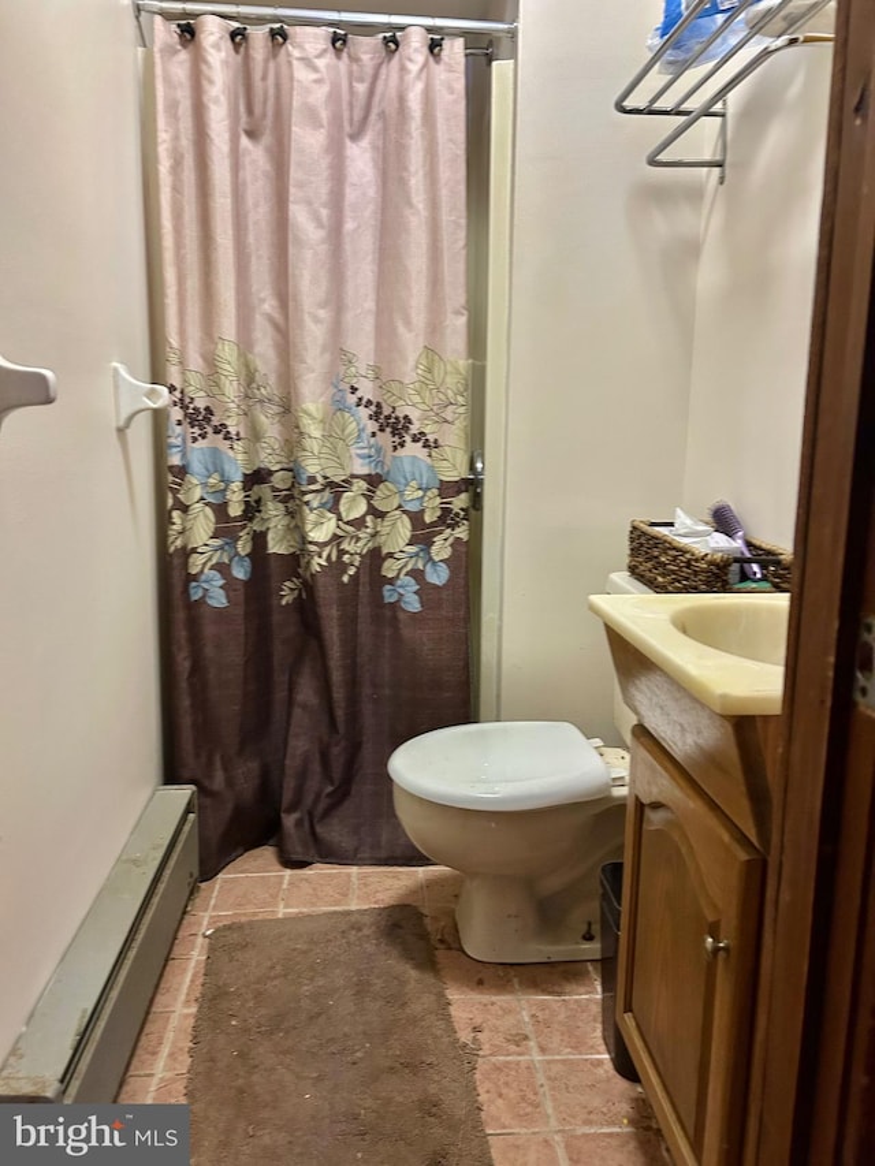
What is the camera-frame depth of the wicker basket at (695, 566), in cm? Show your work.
Edges: (627, 556), (792, 562)
Physical size across the view ≈ 31.5 cm
Size in pixels = √((792 - 627)² + (562 - 556)²) = 165 px
Focal length ≈ 830 px
Depth = focal length × physical size / size in pixels = 830 × 31.5 / 165 = 158.5 cm
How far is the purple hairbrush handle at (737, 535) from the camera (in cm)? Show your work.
Edges: (715, 503), (761, 581)
Physical size across the view ≈ 18.4 cm
Size in pixels = √((761 - 715)² + (581 - 503)²) = 91 px
Depth = focal length × physical size / size in pixels = 830 × 18.4 / 91 = 167.8 cm
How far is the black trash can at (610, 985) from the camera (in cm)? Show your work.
Edges: (607, 863), (623, 1079)
Physical size across the view ≈ 38.3 cm
Size in pixels = √((623 - 607)² + (1079 - 863)²) = 217 px
Depth = focal length × physical size / size in pixels = 830 × 38.3 / 217 = 146.5 cm
